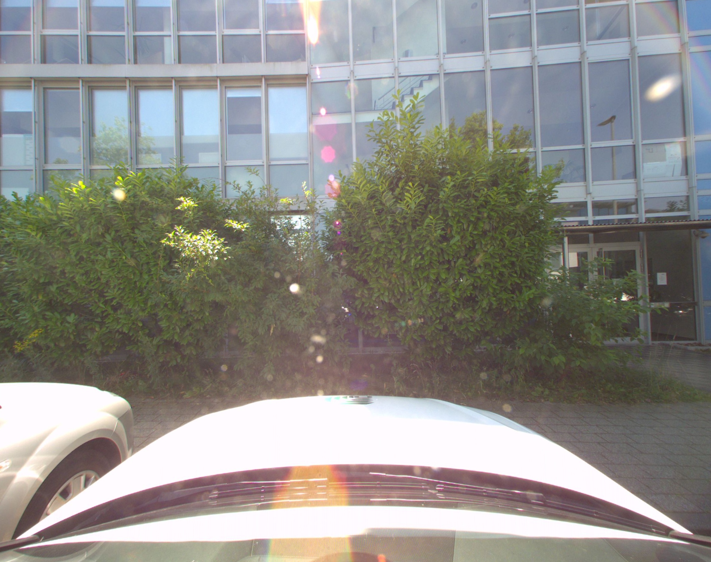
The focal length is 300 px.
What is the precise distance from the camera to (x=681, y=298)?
8099 mm

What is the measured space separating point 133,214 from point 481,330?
16.6 feet

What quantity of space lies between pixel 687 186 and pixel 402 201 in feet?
28.8

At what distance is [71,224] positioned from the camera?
3814 mm

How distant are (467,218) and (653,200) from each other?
8161 millimetres

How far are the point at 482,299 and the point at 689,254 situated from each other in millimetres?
7966

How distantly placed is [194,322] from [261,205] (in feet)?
6.58

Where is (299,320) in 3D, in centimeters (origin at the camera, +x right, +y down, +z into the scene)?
(-66, 46, 349)

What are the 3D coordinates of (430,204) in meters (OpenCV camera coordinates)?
(1.03, -1.04, 4.16)

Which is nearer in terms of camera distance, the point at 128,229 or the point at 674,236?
the point at 128,229

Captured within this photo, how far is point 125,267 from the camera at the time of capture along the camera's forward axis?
3.80 meters

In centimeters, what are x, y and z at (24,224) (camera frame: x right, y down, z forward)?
(-510, -86, 440)

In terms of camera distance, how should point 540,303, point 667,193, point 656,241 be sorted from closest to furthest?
point 540,303
point 667,193
point 656,241

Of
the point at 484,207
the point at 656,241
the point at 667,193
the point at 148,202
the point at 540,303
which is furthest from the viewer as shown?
the point at 656,241

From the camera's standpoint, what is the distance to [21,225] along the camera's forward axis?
4485 mm

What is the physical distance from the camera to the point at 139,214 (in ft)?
12.7

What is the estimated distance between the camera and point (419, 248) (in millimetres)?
3728

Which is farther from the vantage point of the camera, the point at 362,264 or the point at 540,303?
the point at 540,303

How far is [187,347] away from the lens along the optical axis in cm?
433

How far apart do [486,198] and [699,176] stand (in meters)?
8.14

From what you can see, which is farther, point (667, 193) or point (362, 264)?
point (667, 193)

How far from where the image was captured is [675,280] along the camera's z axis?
8.27 metres

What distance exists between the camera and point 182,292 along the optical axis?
395 cm
